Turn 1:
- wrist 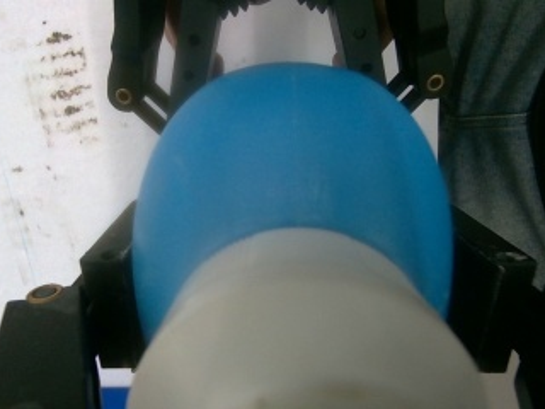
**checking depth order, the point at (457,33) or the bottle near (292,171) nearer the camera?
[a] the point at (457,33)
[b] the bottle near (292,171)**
b

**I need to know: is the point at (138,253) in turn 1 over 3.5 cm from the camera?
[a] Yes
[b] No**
a

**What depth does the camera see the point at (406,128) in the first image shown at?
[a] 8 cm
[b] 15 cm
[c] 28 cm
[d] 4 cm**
a

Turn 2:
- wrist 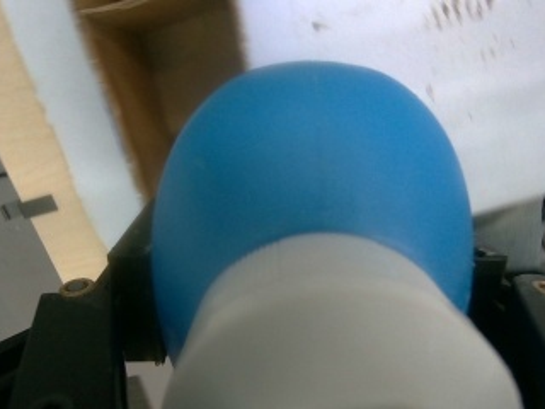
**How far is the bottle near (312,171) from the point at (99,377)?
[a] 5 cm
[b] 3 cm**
a

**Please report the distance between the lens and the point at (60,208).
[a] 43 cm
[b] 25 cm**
a

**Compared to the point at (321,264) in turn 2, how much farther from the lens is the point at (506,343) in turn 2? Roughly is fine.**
2 cm

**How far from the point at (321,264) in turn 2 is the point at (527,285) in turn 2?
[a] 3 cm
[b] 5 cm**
b

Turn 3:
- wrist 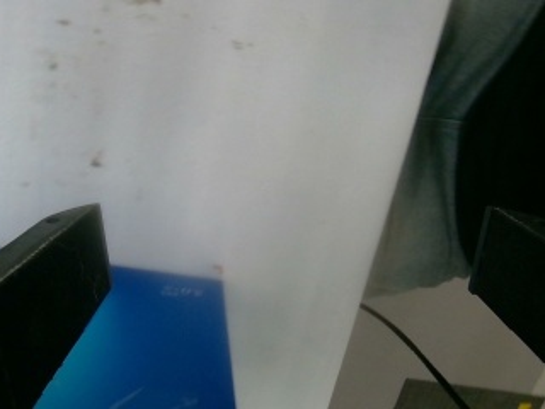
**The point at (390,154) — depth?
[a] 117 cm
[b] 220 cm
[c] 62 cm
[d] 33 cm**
d

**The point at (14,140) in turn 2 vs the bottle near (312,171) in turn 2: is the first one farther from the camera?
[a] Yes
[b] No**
a

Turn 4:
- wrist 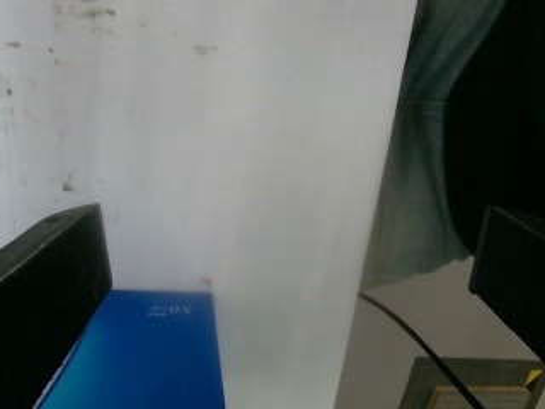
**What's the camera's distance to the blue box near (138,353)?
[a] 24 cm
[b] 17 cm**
a

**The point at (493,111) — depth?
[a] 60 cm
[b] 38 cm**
b

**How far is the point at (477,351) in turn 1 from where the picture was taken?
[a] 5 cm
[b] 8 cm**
b

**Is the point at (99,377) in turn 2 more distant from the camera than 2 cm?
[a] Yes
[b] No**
a

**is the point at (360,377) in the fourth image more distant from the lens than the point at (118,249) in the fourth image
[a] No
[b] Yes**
b

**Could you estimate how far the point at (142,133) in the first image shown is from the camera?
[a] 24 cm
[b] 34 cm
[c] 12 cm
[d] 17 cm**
a

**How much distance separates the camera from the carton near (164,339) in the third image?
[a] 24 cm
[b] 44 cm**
a

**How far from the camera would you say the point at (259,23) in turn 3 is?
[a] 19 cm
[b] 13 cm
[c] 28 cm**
c

